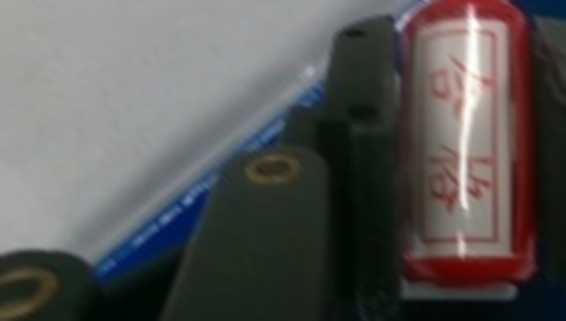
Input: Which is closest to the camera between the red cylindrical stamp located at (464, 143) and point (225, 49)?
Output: red cylindrical stamp located at (464, 143)
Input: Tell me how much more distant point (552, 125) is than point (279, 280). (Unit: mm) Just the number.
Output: 28
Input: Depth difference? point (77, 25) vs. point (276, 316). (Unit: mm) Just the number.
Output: 117
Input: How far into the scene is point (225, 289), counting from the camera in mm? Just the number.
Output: 64
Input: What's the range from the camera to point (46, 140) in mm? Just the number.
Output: 173
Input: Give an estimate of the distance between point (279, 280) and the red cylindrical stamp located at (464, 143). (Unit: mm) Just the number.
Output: 47
